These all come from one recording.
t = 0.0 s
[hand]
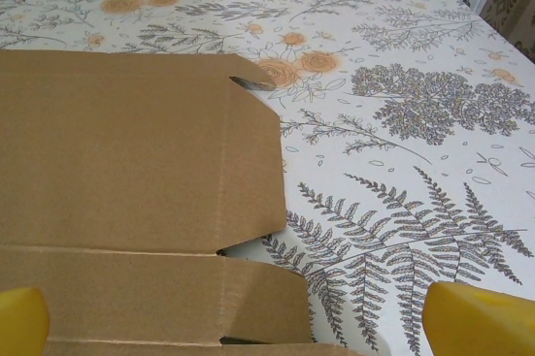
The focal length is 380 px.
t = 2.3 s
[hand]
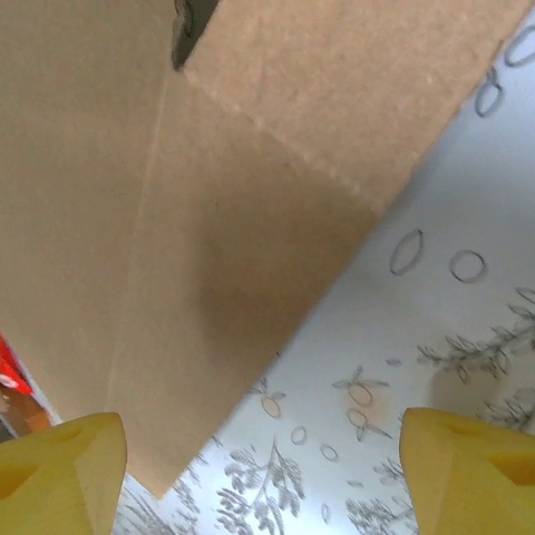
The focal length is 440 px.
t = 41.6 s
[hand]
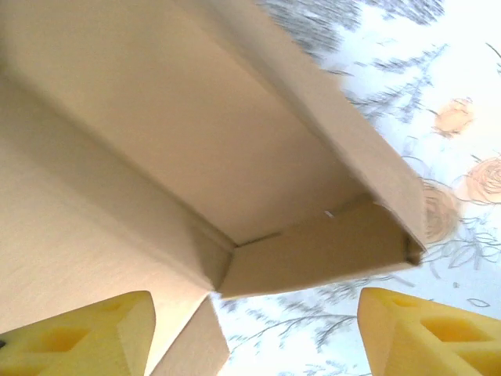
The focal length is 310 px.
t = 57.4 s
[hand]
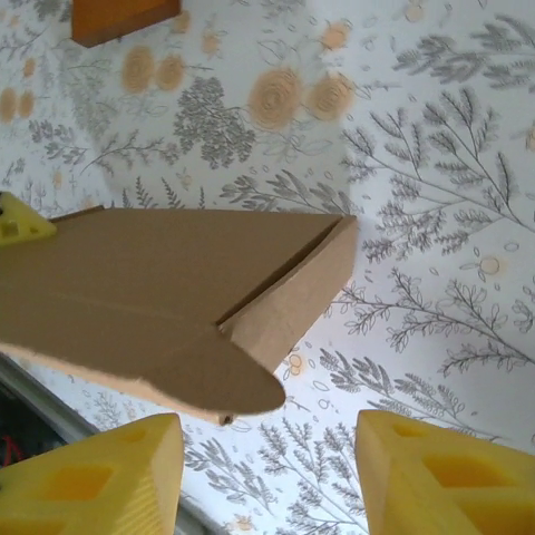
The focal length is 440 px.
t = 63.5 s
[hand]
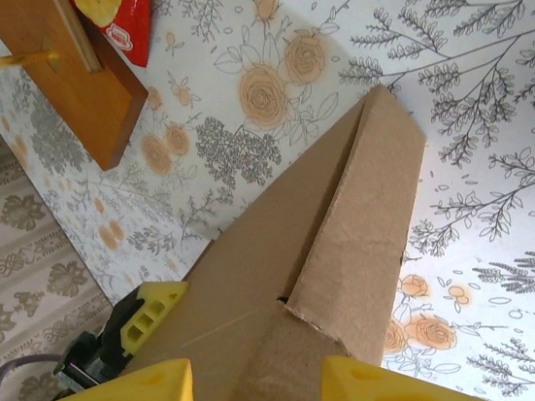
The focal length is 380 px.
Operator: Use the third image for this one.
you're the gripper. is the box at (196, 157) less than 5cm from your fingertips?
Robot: No
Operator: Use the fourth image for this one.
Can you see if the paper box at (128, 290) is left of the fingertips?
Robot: Yes
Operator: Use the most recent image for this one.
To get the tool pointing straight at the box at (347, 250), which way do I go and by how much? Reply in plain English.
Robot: Aiming the tool tip at the box at (347, 250) without moving forward requires 3.3cm to the right and 0.8cm up.
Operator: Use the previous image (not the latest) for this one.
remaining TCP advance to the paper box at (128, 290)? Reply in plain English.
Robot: Counting only the direction the gripper points, the paper box at (128, 290) is ahead of the jaw tips by 8.3cm.
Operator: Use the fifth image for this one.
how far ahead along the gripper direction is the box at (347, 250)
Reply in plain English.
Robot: The approach-axis offset between the TCP and the box at (347, 250) is 4.9cm.
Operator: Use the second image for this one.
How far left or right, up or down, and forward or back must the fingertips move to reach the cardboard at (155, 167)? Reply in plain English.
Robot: Reaching the cardboard at (155, 167) means the fingers travel 2.9cm to the left, 4.6cm up and 4.8cm forward.
